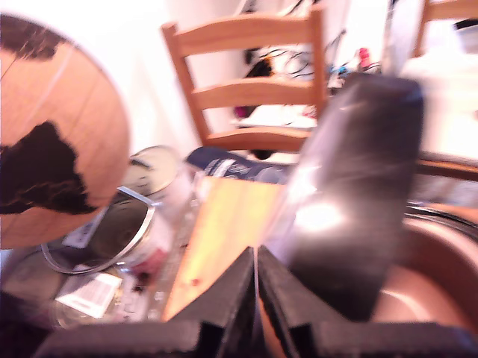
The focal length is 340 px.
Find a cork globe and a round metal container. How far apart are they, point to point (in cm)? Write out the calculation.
Cork globe: pixel (65, 142), depth ≈ 31.1 cm
Round metal container: pixel (158, 175), depth ≈ 54.5 cm
Offset in the image plane ≈ 4.0 cm
Depth offset = 54.5 − 31.1 = 23.4 cm
Total distance = √(offset in the image plane² + depth offset²) = √(4.0² + 23.4²) = 23.7 cm
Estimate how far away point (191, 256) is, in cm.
56.6
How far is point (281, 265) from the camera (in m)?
0.11
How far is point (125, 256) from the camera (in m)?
0.46
